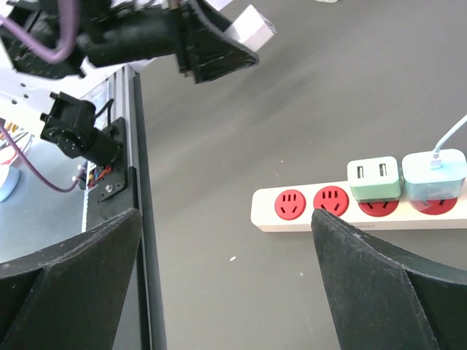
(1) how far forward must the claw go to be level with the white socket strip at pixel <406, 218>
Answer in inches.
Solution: 2.3 in.
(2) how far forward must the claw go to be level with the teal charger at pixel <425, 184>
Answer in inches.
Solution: 2.4 in.
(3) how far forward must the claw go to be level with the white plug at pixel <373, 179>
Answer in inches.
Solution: 2.9 in.
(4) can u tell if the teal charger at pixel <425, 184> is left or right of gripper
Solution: Right.
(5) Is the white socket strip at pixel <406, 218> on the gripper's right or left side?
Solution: Right.
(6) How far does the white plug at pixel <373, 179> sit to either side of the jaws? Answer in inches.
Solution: Right by 4.9 in.
